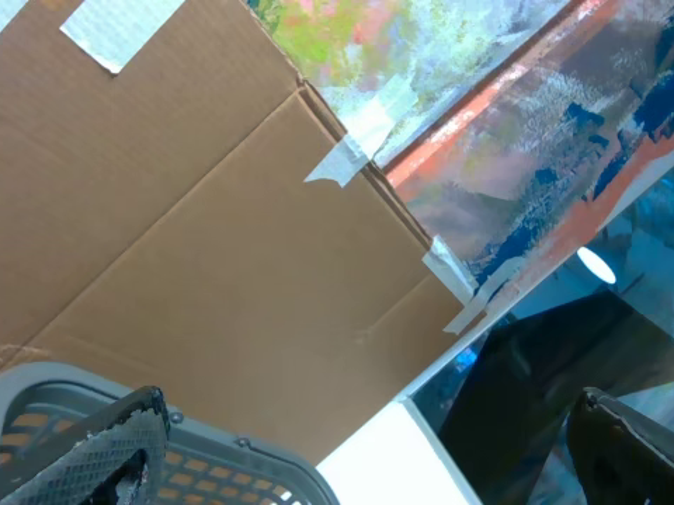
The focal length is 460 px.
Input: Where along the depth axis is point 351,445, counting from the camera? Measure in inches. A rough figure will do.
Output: around 36in
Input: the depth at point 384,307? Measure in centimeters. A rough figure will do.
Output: around 72cm
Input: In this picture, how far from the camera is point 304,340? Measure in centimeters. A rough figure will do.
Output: around 68cm
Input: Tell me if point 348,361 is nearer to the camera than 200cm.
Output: yes
